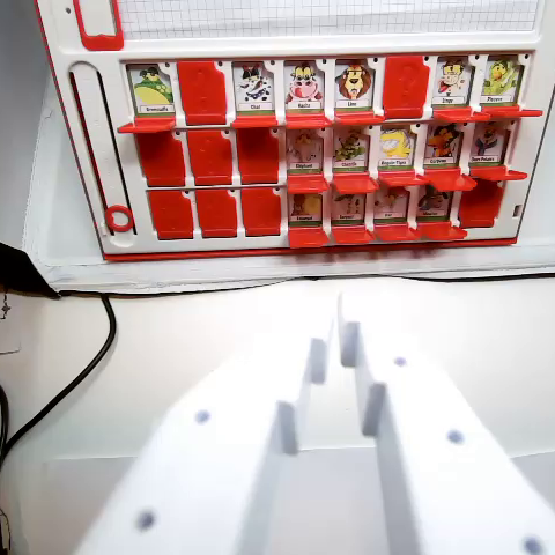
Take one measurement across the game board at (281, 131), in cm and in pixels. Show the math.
Real size ≈ 31.1 cm
Endpoints: (68, 131), (544, 131)
Apparent size = 544 - 68 = 476 px
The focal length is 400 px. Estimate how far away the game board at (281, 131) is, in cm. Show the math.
Distance from the camera = focal length * real size / apparent size = 400 * 31.1 / 476 = 26.1 cm
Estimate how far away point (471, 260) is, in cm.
31.3
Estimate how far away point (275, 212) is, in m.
0.29
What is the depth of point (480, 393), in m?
0.28
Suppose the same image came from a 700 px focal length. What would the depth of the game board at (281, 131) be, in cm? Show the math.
Distance from the camera = focal length * real size / apparent size = 700 * 31.1 / 476 = 45.7 cm
